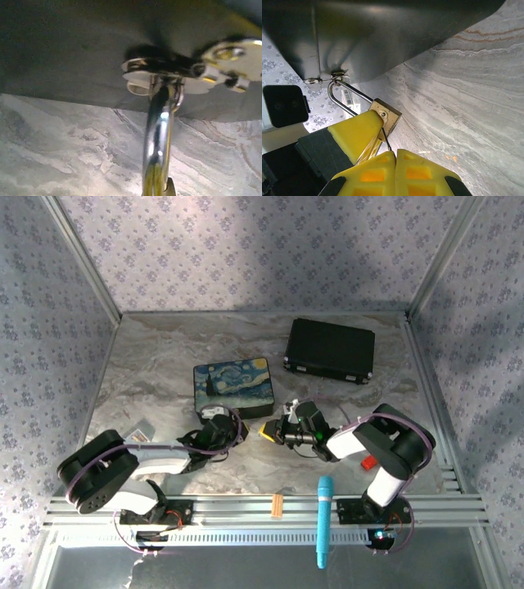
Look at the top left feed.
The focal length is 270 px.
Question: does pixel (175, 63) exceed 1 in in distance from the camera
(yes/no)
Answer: yes

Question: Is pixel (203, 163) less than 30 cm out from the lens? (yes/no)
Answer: yes

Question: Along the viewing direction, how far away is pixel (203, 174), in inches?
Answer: about 6.1 in

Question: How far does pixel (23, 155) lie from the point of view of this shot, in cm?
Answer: about 9.6 cm

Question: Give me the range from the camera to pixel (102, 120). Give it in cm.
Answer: about 11.7 cm

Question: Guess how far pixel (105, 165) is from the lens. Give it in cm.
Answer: about 11.5 cm

